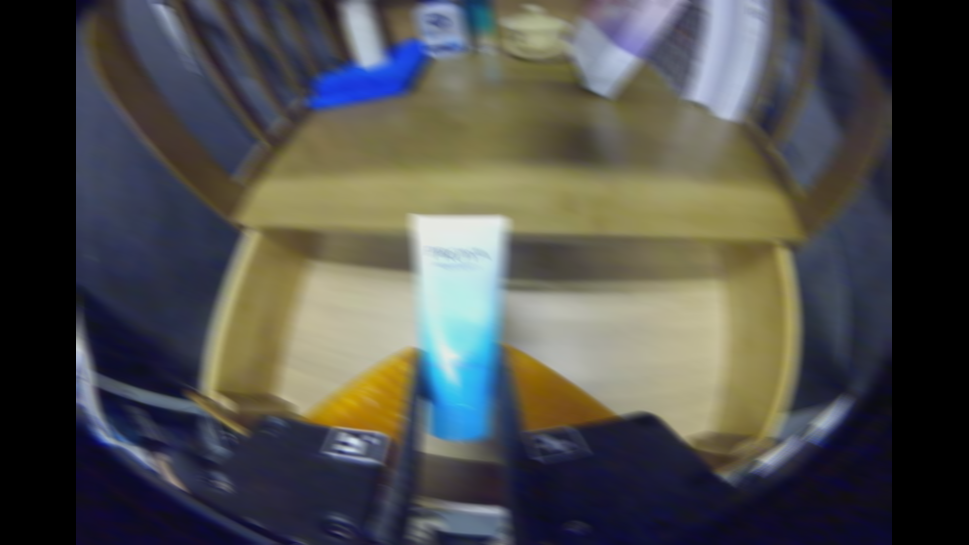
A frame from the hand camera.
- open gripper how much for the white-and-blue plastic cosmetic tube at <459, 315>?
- 33 mm.
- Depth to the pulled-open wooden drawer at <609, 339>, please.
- 247 mm.
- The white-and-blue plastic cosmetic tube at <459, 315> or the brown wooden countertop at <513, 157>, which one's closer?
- The white-and-blue plastic cosmetic tube.
